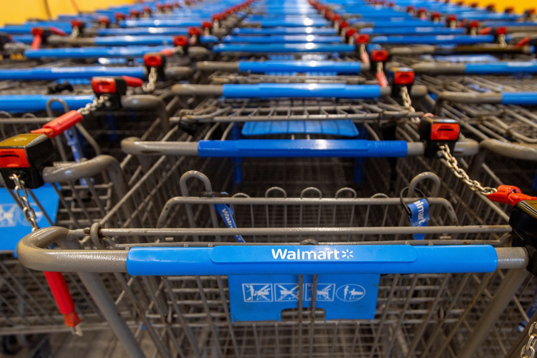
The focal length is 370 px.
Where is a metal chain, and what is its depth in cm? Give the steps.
Position in the image: (463, 172)
Edges: (438, 147), (487, 194)
Span in the image = √((487 − 438)² + (194 − 147)²) = 68 px
True span ≈ 9.4 cm
Distance = focal length × true span / span in the image = 370 × 9.4 / 68 = 51.1 cm
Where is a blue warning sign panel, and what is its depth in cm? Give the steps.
Position in the image: (292, 292)
Edges: (230, 296), (377, 294)
Span in the image = √((377 − 230)² + (296 − 294)²) = 147 px
True span ≈ 19.0 cm
Distance = focal length × true span / span in the image = 370 × 19.0 / 147 = 47.8 cm
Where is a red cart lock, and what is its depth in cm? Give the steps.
Position in the image: (438, 134)
Edges: (423, 153), (455, 120)
Span in the image = √((455 − 423)² + (153 − 120)²) = 46 px
True span ≈ 6.8 cm
Distance = focal length × true span / span in the image = 370 × 6.8 / 46 = 54.7 cm
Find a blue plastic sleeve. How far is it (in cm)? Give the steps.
Position in the image: (312, 258)
Edges: (126, 261), (497, 258)
Span in the image = √((497 − 126)² + (261 − 258)²) = 371 px
True span ≈ 38.6 cm
Distance = focal length × true span / span in the image = 370 × 38.6 / 371 = 38.5 cm
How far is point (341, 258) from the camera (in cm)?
38.5
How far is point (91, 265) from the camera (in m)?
0.392
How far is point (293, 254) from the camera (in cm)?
38.8
